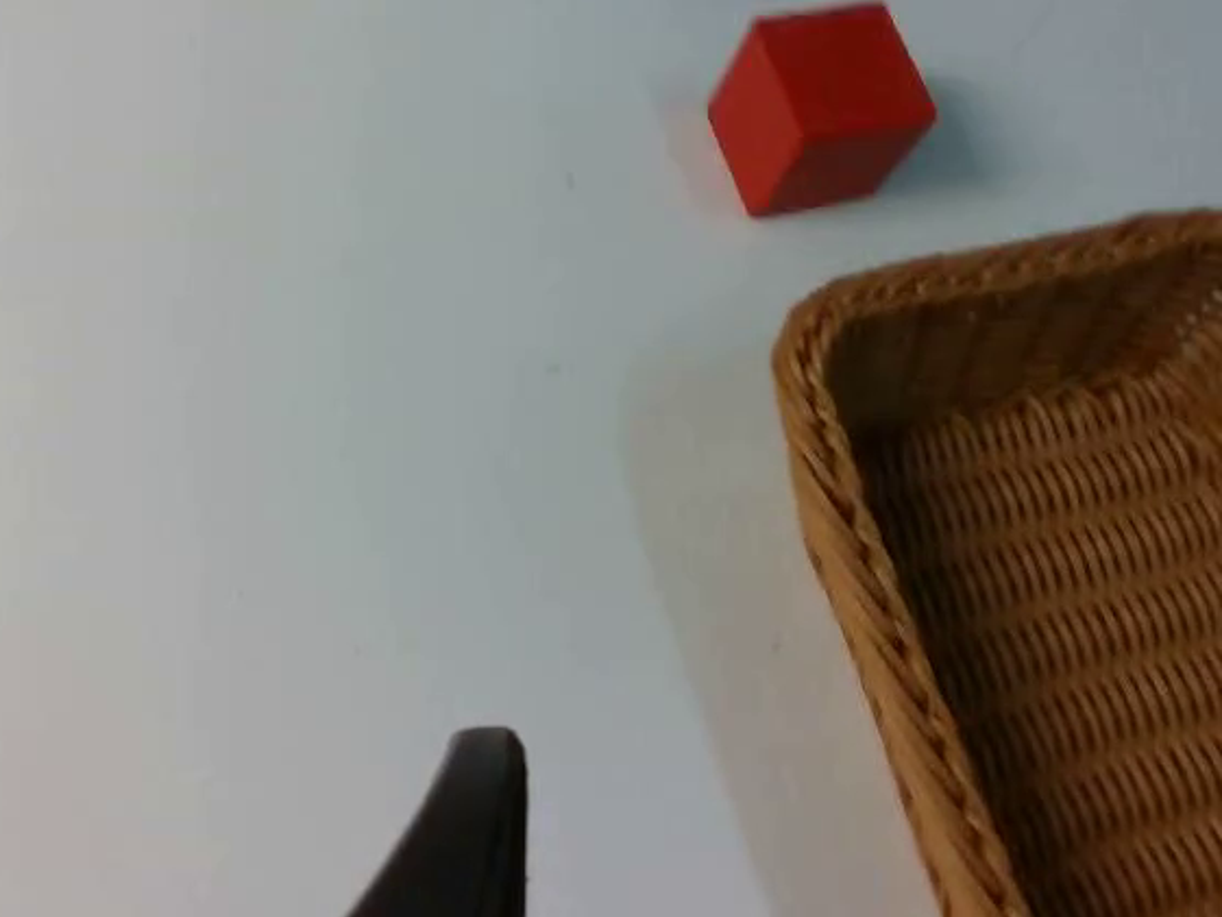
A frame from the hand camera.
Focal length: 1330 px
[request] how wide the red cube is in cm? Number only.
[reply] 7.1
